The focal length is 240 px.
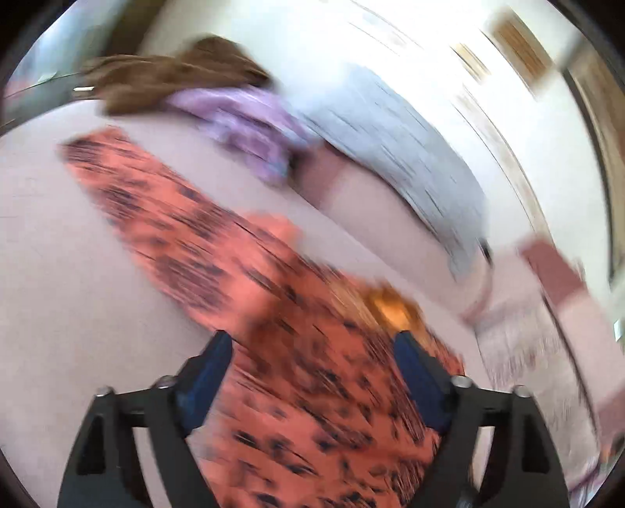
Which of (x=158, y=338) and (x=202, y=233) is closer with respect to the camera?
(x=158, y=338)

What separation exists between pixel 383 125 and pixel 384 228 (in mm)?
255

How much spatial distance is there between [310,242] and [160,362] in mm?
308

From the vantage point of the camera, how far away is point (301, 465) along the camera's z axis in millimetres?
160

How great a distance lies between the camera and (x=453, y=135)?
0.636m

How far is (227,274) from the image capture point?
21.5cm

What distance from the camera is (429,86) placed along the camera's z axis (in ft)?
1.813

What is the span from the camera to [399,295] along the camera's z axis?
1.433 feet

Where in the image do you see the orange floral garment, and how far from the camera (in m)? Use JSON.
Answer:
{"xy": [297, 352], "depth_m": 0.240}

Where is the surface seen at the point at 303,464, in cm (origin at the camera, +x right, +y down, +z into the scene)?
(-0.8, 17.5, 16.2)

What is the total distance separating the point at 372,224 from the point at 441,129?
0.474 metres

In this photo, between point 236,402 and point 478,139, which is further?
point 478,139

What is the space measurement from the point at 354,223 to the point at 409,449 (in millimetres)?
493

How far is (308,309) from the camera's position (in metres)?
0.295

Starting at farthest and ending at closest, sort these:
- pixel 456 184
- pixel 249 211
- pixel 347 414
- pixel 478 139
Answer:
pixel 478 139, pixel 456 184, pixel 249 211, pixel 347 414

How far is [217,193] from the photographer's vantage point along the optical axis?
1.066 ft

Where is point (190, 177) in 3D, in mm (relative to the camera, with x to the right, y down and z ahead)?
(-179, -134, 304)

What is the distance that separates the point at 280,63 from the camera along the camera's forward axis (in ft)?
1.899
